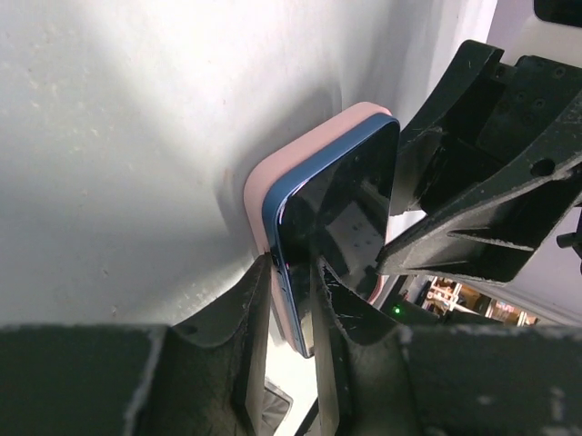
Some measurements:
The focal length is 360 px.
What is the distance between the camera and point <429, 188>? (Unit: centimeters) A rough figure will do. Tell me briefly.
Estimated at 22cm.
Is point <71, 254> nearer to the point the photo was taken from than point <20, 387>? (Y/N)
N
does point <344, 228> sit closer to the lens than point <158, 208> does
(Y/N)
N
Point <469, 221> or point <193, 274>: which one is farther away from the camera? Tell me briefly.
point <469, 221>
What is the distance between point <20, 387> and point <158, 208>, measured point to point? (Unit: centimeters) A rough figure will do. Tell me briefly.
Straight line: 7cm.
